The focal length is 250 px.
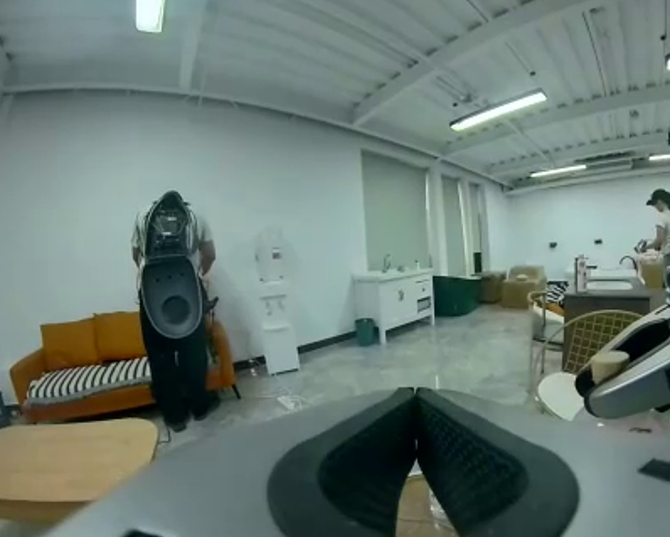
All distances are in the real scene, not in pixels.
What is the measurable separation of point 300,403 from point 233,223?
5.815ft

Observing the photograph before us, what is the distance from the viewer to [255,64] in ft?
6.922

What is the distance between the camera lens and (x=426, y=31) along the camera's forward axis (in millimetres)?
1536

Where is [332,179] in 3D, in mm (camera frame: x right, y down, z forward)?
(-61, -1091, 3081)

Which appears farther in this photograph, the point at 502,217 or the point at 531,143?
the point at 502,217

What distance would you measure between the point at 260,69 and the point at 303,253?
6.400 feet

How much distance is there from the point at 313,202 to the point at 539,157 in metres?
4.271

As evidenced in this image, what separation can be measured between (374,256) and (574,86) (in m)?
3.353

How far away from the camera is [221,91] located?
2.261 metres

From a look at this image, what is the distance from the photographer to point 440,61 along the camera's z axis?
5.634 feet

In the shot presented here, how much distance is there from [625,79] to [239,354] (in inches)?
202.34

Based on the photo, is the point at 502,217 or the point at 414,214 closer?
the point at 414,214

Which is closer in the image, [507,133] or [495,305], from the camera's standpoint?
[507,133]

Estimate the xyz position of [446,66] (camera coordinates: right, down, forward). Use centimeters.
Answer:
(86.0, -179.8, 170.9)

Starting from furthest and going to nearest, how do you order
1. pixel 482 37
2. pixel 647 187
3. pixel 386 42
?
1. pixel 647 187
2. pixel 386 42
3. pixel 482 37

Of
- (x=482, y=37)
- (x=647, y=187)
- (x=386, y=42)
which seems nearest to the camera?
(x=482, y=37)

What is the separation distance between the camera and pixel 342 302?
313.4 centimetres

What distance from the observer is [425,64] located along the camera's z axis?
1.863m

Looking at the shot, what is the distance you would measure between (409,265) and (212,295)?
8.811 feet

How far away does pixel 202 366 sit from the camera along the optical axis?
1738 mm

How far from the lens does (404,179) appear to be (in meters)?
3.751

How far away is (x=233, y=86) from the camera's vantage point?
2.304 metres

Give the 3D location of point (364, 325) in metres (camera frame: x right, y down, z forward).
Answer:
(0.319, 0.655, 2.872)
